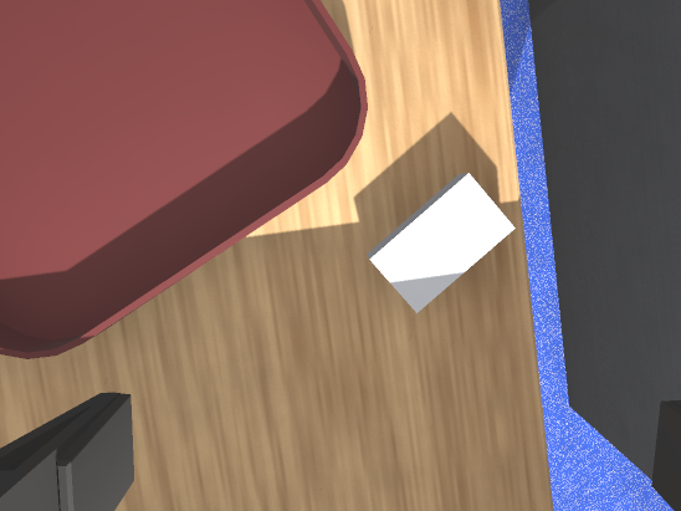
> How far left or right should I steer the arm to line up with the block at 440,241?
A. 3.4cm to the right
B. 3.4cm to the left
A
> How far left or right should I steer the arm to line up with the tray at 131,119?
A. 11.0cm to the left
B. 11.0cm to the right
A
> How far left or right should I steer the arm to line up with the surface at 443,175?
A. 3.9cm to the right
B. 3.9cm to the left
A
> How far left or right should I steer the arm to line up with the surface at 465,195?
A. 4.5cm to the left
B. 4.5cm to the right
B
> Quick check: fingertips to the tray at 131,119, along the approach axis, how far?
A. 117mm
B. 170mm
B
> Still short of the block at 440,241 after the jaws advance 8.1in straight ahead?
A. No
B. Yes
A
